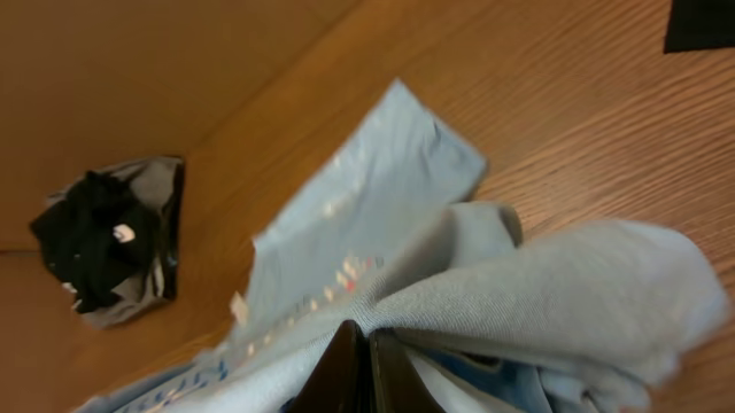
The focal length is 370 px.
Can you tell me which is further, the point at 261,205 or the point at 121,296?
the point at 121,296

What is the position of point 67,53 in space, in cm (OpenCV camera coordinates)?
(-41.5, -21.2, 51.5)

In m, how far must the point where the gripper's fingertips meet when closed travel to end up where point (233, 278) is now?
0.565

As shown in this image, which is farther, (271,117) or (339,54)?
(271,117)

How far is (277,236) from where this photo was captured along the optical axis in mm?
566

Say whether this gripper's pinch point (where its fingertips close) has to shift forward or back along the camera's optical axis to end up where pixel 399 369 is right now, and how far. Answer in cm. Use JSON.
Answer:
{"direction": "back", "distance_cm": 2.8}

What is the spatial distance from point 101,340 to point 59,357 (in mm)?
188

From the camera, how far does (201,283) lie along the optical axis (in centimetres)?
65.1

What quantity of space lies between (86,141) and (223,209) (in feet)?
0.881

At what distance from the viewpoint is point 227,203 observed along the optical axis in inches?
26.18

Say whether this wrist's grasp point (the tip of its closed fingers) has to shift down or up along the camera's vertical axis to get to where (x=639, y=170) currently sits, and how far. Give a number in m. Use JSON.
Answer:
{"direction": "up", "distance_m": 0.068}

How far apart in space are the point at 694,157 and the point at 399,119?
30.8 centimetres

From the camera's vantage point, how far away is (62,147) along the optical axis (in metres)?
0.649

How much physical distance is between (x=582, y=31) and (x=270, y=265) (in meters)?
0.497

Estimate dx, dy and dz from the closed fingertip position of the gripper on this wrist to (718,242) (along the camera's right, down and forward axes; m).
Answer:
(0.296, -0.003, 0.213)

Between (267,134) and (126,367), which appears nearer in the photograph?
(267,134)

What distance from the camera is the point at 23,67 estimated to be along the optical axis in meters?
0.512

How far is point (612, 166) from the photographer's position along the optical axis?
0.362 m

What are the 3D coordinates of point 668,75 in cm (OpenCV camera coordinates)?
(29.3, -12.5, 35.4)

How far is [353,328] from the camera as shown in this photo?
86 millimetres

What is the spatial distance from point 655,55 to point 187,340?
2.470 ft

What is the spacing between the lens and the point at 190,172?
29.68 inches

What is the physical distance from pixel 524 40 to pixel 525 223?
0.726 feet

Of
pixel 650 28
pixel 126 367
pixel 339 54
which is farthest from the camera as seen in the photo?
pixel 126 367

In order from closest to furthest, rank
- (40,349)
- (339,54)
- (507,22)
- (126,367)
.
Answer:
(507,22), (339,54), (126,367), (40,349)

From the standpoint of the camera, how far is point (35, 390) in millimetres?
855

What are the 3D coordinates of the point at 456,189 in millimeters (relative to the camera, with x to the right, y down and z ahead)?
(107, -17, 431)
